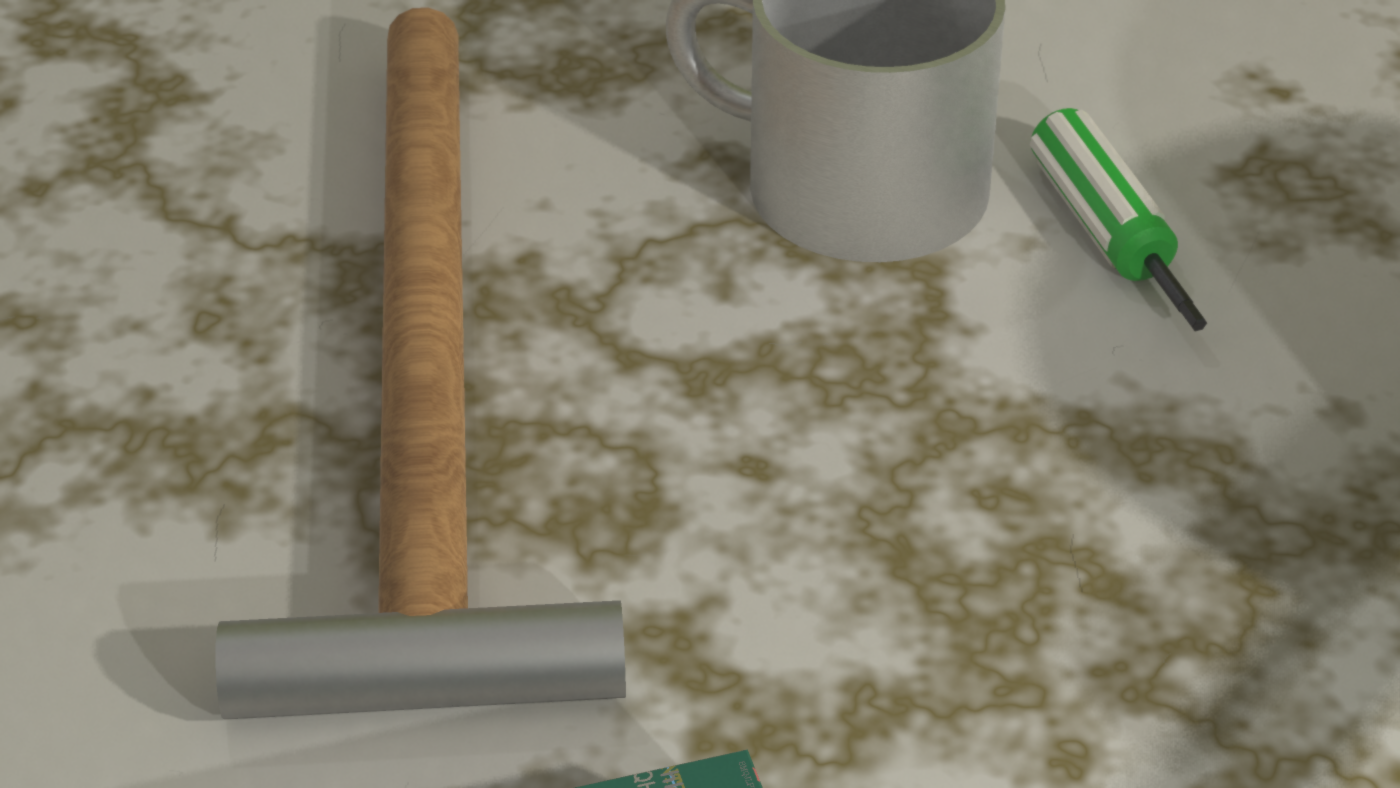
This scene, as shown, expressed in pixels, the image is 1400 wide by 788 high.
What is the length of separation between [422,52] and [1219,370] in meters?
0.293

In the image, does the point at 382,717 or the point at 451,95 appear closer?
the point at 382,717

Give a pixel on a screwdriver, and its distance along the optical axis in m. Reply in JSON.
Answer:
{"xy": [1110, 203], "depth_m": 0.926}

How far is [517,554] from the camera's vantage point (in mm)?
837

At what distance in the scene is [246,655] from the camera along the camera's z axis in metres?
0.773

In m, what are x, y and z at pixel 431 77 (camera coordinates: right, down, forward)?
(-0.091, -0.107, 0.973)

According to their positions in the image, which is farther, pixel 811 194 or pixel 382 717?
pixel 811 194

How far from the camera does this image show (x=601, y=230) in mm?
951

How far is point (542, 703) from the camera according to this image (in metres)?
0.794

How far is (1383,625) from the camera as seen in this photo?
81.6cm

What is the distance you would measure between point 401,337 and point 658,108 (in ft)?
0.560

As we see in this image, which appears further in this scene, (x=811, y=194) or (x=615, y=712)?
(x=811, y=194)

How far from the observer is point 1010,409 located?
884mm

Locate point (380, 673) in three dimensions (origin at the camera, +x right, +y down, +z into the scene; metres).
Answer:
(-0.086, 0.075, 0.774)

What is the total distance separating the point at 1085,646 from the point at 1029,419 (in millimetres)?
96

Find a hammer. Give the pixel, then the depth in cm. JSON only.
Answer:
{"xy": [421, 477], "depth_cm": 82.5}

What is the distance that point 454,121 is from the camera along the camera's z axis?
964 millimetres

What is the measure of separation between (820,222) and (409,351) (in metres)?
0.149

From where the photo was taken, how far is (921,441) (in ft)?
2.866
